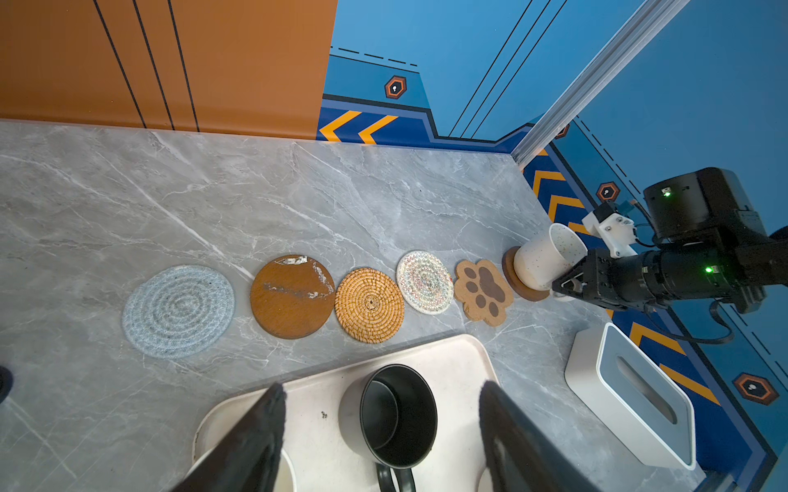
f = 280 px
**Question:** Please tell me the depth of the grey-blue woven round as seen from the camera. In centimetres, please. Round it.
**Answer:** Approximately 32 centimetres.

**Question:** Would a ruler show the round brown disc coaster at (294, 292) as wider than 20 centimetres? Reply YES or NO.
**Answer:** NO.

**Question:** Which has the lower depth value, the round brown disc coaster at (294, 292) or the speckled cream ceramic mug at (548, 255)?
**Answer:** The round brown disc coaster.

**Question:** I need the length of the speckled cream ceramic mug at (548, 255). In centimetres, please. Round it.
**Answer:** Approximately 12 centimetres.

